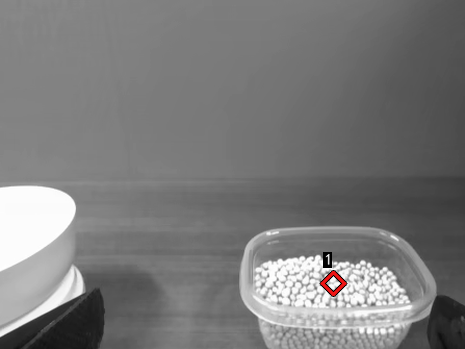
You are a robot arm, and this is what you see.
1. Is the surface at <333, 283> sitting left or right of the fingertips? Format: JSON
{"answer": "right"}
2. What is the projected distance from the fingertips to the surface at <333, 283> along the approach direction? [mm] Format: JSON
{"answer_mm": 168}
